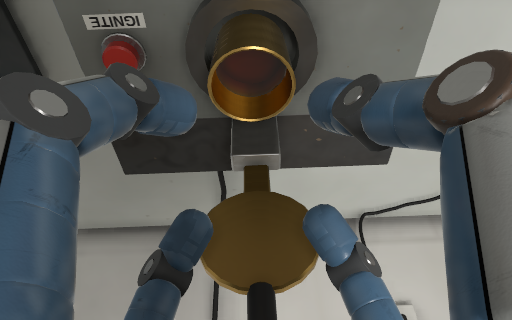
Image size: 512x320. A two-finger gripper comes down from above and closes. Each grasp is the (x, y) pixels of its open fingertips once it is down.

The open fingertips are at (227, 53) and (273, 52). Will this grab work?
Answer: No

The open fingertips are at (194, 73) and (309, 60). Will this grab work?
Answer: Yes

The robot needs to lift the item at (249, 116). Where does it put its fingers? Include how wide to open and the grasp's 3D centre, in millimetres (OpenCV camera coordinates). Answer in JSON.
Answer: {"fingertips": [[198, 54], [302, 51]], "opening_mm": 81, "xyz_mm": [-4, -83, 275]}

